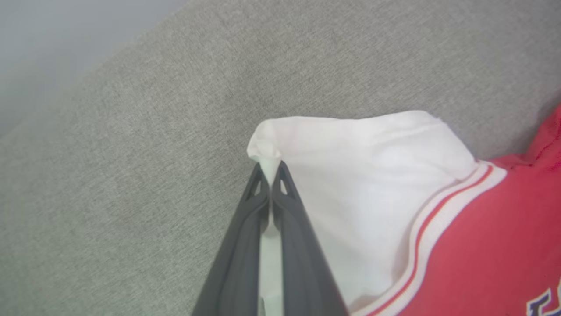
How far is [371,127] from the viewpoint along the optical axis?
13.0cm

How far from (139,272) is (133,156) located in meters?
0.07

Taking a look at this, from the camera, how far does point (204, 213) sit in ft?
0.42

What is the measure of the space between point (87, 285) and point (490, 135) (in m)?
0.27

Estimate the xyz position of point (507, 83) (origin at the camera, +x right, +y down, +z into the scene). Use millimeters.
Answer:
(150, -44, 133)

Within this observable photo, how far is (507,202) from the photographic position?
12.6 centimetres

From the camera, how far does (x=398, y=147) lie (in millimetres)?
129

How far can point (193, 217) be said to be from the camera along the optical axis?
0.422ft

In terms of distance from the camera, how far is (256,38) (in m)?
0.14

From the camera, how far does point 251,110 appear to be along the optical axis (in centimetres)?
13.4

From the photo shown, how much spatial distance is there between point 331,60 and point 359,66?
0.060 feet

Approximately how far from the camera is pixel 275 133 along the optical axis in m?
0.13

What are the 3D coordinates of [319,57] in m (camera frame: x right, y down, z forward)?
(0.025, -0.060, 0.137)

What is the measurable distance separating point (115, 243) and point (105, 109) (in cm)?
8.8

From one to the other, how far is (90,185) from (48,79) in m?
0.09

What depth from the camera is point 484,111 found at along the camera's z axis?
0.13 meters

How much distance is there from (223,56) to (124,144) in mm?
86

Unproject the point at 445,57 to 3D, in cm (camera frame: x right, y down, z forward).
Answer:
(10.8, -6.1, 13.5)
